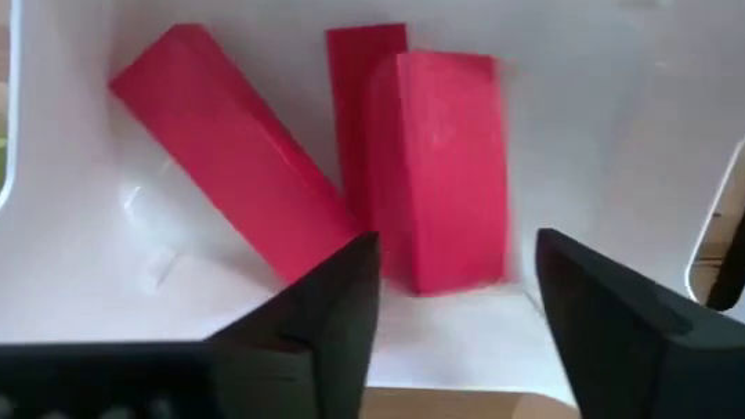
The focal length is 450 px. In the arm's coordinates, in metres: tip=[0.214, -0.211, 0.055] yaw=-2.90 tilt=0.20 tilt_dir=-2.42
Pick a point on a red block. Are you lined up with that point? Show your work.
Red block: pixel (183, 87)
Going straight down, the gripper lands at: (440, 209)
Offset right in the picture ≈ -0.074 m
Offset up in the picture ≈ 0.036 m
Picture right, in the arm's axes = (cos(yaw), sin(yaw)) = (cos(-2.90), sin(-2.90)) = (-0.971, -0.239)
Picture up, in the arm's axes = (-sin(yaw), cos(yaw)) = (0.239, -0.971)
Move = offset right × picture right + offset up × picture up = -0.074 × (-0.971, -0.239) + 0.036 × (0.239, -0.971) = (0.080, -0.017) m
New position = tip + move = (0.214, -0.211) + (0.080, -0.017) = (0.294, -0.228) m
Length of the move = √(0.080² + (-0.017)²) = 0.082 m
Lined up (within 0.02 m)? 0.082 ≥ 0.02, so no
